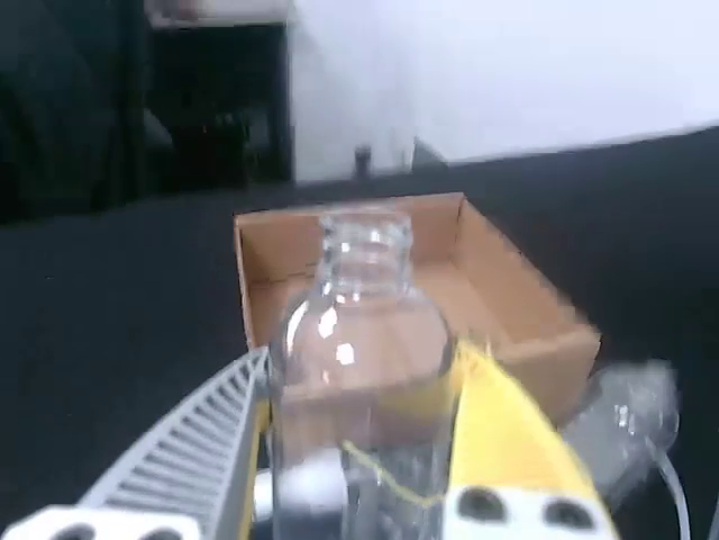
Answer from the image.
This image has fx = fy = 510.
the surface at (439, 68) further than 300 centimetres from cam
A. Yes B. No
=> B
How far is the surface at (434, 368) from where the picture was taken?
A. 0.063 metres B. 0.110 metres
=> B
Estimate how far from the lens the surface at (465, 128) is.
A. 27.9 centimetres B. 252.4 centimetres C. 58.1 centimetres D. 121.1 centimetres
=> D
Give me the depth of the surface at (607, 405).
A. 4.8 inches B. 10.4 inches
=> B
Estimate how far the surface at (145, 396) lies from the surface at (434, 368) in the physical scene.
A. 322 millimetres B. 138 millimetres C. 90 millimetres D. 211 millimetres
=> D
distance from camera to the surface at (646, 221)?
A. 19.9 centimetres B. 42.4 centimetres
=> B
